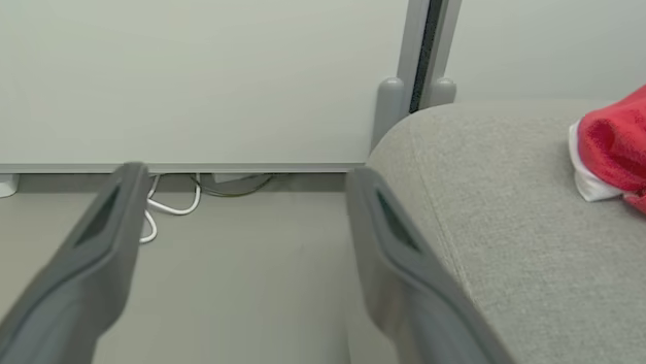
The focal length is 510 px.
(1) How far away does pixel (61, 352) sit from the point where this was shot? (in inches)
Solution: 2.6 in
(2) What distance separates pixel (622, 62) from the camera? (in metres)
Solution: 0.800 m
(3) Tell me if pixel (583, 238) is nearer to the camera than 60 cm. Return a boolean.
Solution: True
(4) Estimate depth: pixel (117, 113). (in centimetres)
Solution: 77.0 cm
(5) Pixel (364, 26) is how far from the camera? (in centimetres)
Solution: 72.8 cm
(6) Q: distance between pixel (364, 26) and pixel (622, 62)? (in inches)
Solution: 15.6 in
